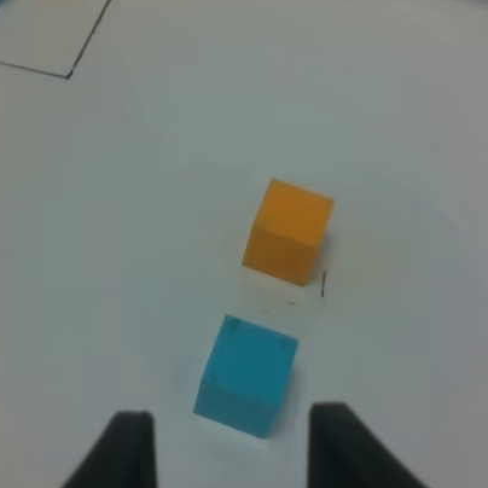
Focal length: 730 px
Among the blue cube at (247, 373) and the orange cube at (289, 230), the end effector's fingertips are closer to the blue cube.
